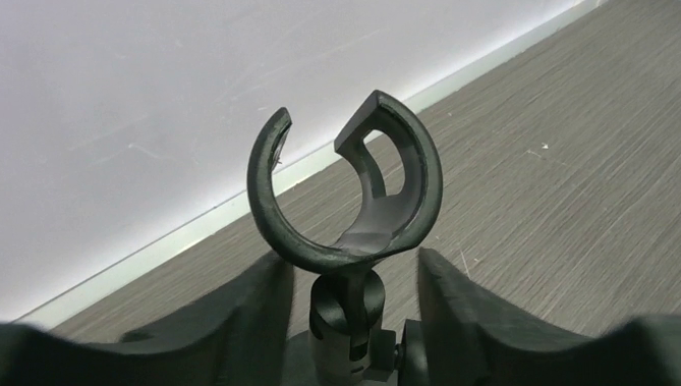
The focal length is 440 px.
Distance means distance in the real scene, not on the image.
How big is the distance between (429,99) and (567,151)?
144mm

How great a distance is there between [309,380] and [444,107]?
29.5cm

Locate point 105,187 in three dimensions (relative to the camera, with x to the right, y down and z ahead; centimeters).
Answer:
(-15.3, -0.3, 29.3)

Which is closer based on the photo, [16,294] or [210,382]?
[210,382]

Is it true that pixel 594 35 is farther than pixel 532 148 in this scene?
Yes

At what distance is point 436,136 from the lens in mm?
419

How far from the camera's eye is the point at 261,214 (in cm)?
8.7

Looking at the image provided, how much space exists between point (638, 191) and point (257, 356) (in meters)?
0.41

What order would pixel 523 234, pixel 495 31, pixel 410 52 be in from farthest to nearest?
pixel 495 31
pixel 410 52
pixel 523 234

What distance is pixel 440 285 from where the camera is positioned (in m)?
0.10

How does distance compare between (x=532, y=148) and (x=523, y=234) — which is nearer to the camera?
(x=523, y=234)

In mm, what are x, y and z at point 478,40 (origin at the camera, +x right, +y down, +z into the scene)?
(151, -166, 474)

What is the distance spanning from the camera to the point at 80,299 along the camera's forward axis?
1.033ft

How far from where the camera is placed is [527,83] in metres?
0.47

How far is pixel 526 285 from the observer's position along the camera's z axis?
0.33m

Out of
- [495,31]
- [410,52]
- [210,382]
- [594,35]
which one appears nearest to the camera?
[210,382]

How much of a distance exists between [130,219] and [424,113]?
280 mm

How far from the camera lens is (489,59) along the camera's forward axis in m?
0.49

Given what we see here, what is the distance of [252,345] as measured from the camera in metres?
0.09

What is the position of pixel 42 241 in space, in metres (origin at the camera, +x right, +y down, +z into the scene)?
(-0.192, 0.032, 0.290)

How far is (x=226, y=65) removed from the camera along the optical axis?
0.959 feet

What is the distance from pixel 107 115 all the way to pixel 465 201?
274 mm

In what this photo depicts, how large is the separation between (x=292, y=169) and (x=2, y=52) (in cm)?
21.6
